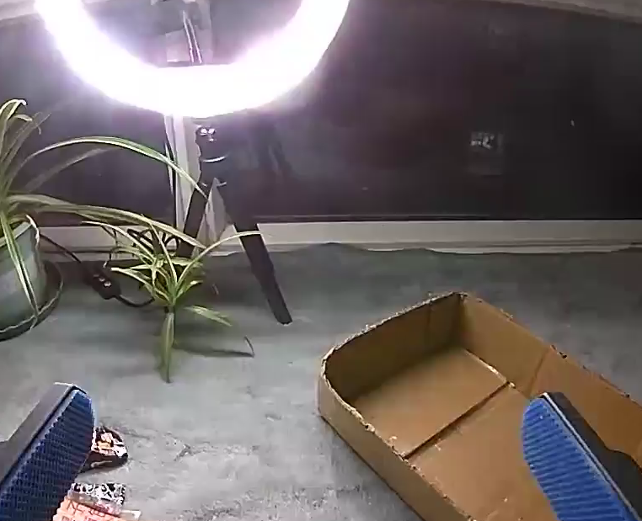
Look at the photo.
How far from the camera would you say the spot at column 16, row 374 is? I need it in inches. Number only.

17.6

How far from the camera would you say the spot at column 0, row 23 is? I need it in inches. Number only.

18.8

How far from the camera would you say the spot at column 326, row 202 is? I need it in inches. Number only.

25.7

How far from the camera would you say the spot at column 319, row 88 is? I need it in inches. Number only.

22.5

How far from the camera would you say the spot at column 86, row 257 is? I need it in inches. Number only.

24.6

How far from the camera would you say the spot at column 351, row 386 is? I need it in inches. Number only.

16.9

